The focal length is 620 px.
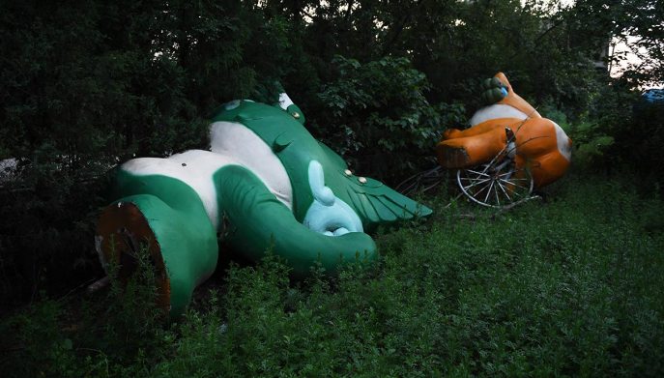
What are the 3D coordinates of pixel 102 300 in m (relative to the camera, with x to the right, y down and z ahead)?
(-1.53, 0.74, 4.15)

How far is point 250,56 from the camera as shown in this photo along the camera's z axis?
6.13m

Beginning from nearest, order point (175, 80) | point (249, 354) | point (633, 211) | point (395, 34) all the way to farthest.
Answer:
1. point (249, 354)
2. point (175, 80)
3. point (633, 211)
4. point (395, 34)

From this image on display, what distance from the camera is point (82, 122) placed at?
4102 millimetres

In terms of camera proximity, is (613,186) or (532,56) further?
(532,56)

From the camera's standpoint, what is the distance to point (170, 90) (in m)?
5.11

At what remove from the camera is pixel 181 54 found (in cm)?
543

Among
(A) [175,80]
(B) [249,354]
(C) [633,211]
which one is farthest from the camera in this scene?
(C) [633,211]

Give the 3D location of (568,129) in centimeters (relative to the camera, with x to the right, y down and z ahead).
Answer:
(437, -111, 1147)

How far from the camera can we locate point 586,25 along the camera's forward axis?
8.99 meters

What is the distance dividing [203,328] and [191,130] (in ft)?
7.04

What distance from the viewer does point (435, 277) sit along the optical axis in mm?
4602

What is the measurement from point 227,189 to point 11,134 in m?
1.50

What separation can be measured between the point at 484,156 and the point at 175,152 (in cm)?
392

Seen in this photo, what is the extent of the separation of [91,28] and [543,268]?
3649mm

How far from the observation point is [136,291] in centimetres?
366

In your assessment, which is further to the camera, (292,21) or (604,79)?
(604,79)

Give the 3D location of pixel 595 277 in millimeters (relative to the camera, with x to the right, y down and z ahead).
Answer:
(1862, 627, 4383)

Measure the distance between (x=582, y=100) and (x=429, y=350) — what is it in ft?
28.1

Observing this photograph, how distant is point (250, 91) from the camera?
228 inches

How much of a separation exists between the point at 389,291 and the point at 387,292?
0.03m

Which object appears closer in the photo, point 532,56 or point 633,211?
point 633,211

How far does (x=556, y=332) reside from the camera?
3.51m
